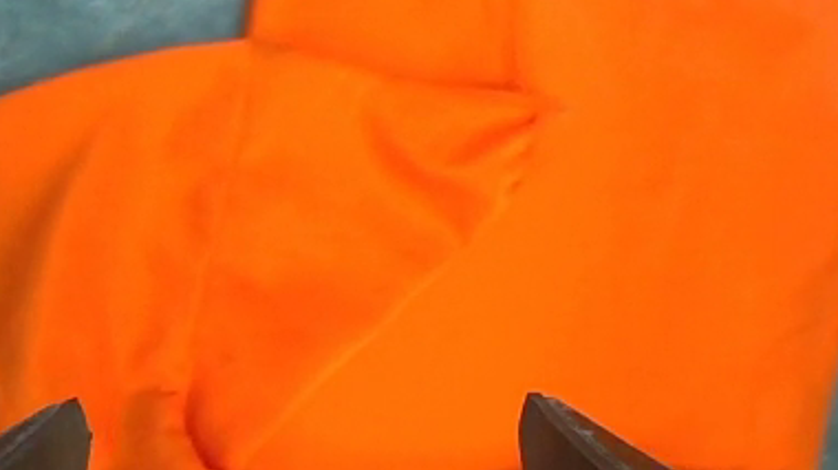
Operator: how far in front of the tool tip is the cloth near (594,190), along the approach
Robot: 22.0 centimeters
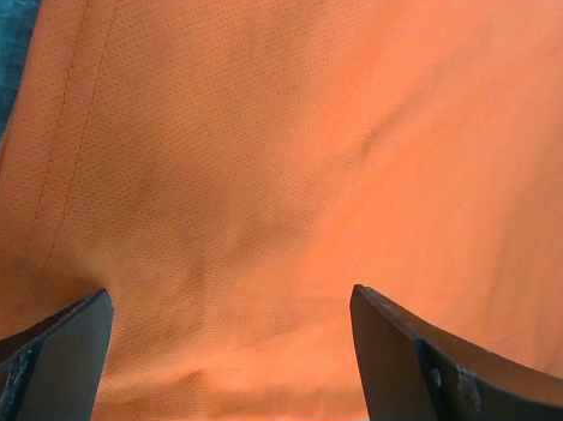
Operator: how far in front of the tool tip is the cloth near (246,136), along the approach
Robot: 4.7 centimeters
